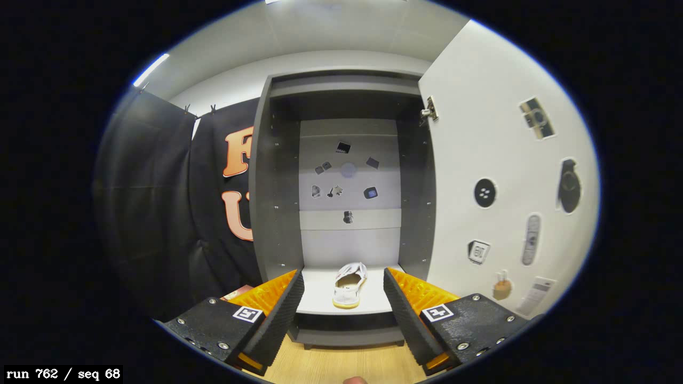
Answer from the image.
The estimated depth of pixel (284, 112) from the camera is 367mm.
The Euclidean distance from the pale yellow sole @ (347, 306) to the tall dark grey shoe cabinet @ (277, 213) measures 281mm.
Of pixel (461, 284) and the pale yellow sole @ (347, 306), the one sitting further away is the pale yellow sole @ (347, 306).
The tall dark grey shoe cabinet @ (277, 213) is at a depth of 356mm.
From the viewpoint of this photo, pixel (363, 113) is 484mm away.
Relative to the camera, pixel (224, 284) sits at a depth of 709mm.
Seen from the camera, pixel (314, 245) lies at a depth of 561mm.
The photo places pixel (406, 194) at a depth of 499mm.
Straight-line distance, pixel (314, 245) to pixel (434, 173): 445mm.
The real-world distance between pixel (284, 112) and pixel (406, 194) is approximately 428mm.
